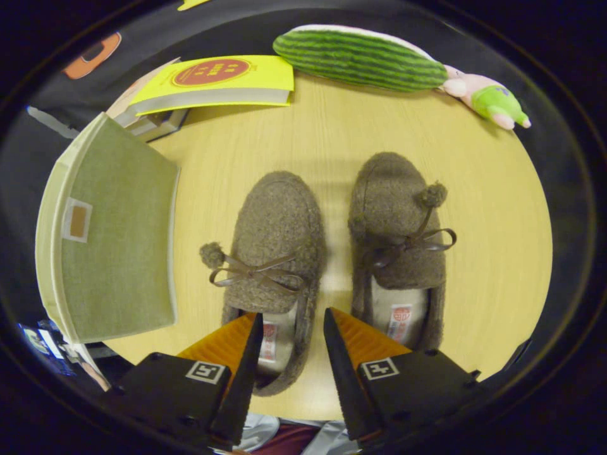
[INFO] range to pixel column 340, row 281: 21.5 cm
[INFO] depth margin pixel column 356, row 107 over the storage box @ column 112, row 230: 12.9 cm
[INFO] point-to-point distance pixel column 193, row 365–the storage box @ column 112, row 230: 18.8 cm
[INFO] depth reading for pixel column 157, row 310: 19.6 cm
